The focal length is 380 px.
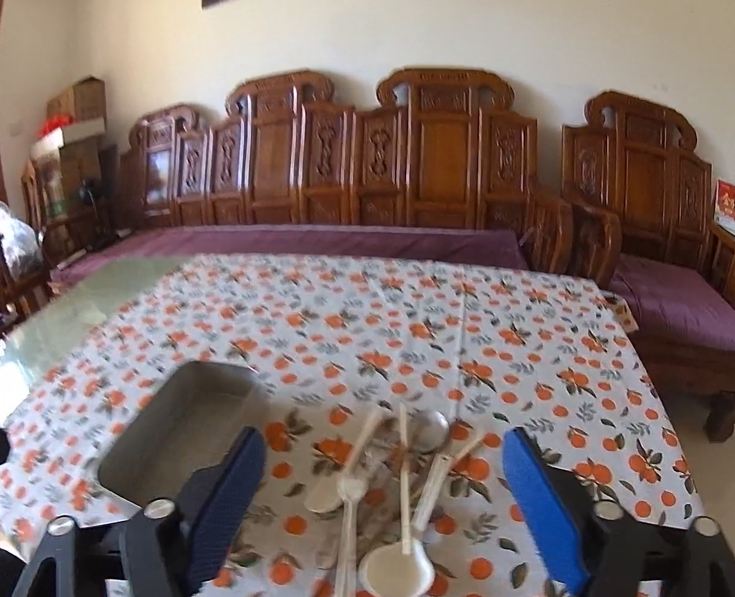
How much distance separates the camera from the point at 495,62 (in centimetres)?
118.0

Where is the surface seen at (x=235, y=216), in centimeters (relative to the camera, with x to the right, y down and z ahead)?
(-59.4, -37.7, 160.4)

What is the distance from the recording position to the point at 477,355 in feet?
1.659

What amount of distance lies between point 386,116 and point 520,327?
1099mm

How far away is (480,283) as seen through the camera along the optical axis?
0.715m

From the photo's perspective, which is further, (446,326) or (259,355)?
(446,326)

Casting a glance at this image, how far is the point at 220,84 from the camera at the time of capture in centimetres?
147.7

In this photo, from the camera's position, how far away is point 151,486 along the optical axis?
316 mm

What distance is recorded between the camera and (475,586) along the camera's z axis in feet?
0.740

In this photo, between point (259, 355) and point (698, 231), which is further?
point (698, 231)

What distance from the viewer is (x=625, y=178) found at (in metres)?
1.133

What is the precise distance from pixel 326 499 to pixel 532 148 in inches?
53.00

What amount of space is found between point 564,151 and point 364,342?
45.81 inches

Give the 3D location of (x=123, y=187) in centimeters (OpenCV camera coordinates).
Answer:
(-139.9, -67.2, 176.2)

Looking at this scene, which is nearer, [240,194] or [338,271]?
[338,271]

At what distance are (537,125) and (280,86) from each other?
1046mm

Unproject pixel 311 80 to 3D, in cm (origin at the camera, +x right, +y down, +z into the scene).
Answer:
(-23.7, -90.8, 135.7)

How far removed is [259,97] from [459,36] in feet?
2.846

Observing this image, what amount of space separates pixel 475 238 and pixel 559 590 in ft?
3.797

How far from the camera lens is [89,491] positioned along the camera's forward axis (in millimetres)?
298

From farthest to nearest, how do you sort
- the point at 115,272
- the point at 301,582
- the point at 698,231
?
the point at 698,231 → the point at 115,272 → the point at 301,582

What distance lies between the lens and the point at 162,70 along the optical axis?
4.907 ft

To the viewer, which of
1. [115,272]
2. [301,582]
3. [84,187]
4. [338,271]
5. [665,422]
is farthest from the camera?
[84,187]
